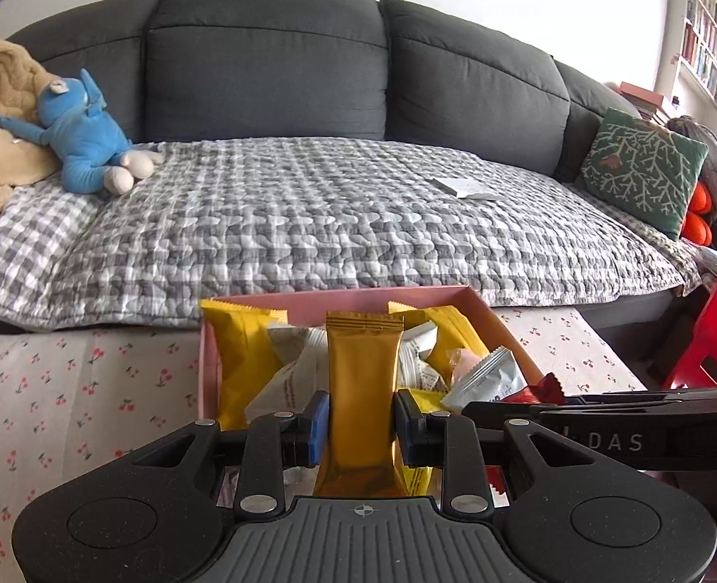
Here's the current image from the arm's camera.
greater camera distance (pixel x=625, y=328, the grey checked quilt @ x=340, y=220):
pixel x=625, y=328
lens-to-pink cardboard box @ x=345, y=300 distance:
31.6 cm
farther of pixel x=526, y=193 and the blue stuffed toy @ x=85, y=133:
pixel x=526, y=193
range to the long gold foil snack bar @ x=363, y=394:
12.7 cm
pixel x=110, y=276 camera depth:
29.4 cm
